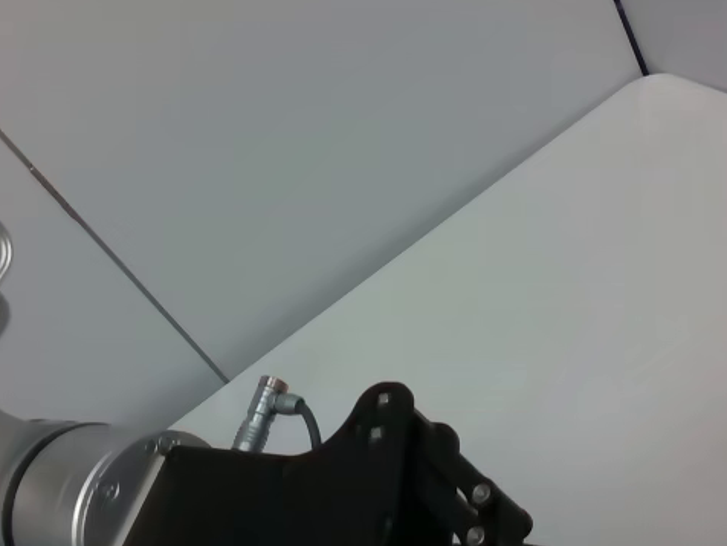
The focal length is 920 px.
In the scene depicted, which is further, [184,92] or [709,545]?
[184,92]

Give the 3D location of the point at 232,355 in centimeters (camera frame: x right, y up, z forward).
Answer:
(-10.1, -6.4, 71.4)

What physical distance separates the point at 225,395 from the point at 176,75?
0.232 meters

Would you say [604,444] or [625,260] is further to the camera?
[625,260]

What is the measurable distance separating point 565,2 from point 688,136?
5.69 inches

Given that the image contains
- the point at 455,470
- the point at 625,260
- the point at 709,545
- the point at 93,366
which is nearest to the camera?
the point at 455,470

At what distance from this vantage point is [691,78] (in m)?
0.687

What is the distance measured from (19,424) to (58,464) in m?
0.038

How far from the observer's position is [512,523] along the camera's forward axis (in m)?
0.202

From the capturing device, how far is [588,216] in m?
0.621

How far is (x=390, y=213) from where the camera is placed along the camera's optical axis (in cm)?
71.2

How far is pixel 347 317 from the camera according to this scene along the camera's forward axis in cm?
67.4

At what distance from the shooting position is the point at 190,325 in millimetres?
691

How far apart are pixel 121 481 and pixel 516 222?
1.409 ft

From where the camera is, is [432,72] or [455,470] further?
[432,72]

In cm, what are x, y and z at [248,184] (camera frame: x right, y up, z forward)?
(-8.3, 6.4, 66.3)

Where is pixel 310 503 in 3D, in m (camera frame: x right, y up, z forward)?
(-0.013, -0.058, 0.229)

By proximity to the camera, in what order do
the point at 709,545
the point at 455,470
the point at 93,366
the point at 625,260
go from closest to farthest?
the point at 455,470, the point at 709,545, the point at 625,260, the point at 93,366

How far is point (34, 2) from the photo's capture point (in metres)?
0.565

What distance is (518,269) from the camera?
61.7cm

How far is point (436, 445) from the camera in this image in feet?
0.738

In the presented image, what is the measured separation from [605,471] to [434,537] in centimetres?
27.4

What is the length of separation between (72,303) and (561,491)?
36.6cm
